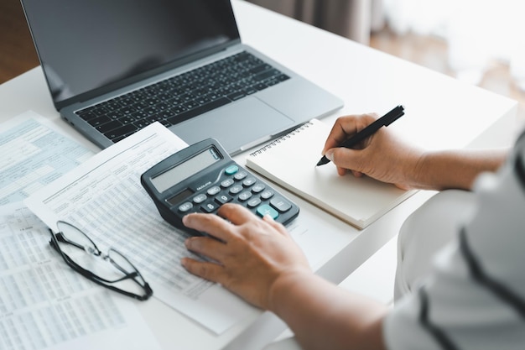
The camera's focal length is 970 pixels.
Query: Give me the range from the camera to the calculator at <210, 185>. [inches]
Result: 41.8
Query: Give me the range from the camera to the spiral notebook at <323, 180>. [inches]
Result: 43.6
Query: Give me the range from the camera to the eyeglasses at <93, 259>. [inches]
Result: 39.9
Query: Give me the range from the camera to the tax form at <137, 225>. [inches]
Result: 41.5
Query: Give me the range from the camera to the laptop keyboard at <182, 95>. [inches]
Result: 49.9
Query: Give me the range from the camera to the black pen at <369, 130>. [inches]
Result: 43.5
